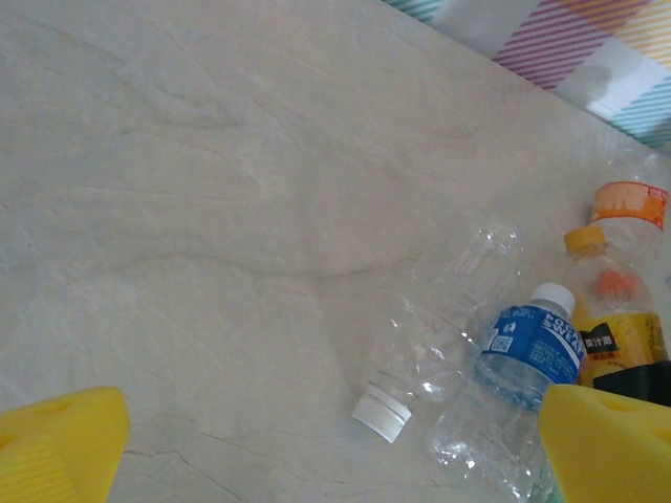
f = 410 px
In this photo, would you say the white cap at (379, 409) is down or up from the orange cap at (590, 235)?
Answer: Down
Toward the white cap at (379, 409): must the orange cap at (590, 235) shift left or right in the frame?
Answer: Left
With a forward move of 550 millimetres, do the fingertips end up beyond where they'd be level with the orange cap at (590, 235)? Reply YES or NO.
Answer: YES
